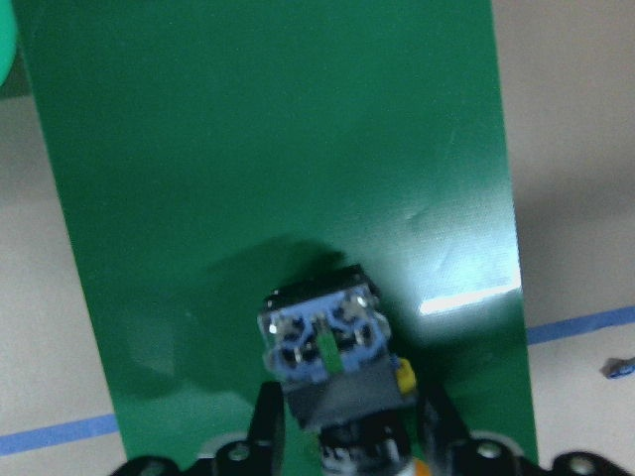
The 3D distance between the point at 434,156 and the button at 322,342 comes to 74 millimeters.
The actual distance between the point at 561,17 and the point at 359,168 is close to 163 millimeters.
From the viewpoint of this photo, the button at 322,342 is 130 millimeters away.
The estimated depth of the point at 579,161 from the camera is 245 millimeters.
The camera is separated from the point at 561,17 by 234 millimeters.
